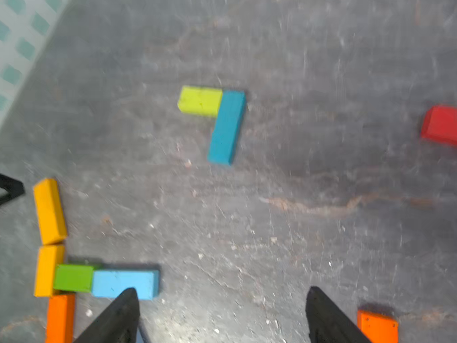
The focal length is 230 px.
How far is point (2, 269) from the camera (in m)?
0.346
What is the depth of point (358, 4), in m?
0.294
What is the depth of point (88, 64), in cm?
39.9
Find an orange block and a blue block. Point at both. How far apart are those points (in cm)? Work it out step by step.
Orange block: pixel (59, 334), depth ≈ 28.2 cm
Blue block: pixel (233, 99), depth ≈ 29.2 cm
Difference across the image ≈ 35.4 cm
Depth difference = 29.2 - 28.2 = 1.0 cm
Total distance = sqrt(difference across the image^2 + depth difference^2) = sqrt(35.4^2 + 1.0^2) = 35.4 cm
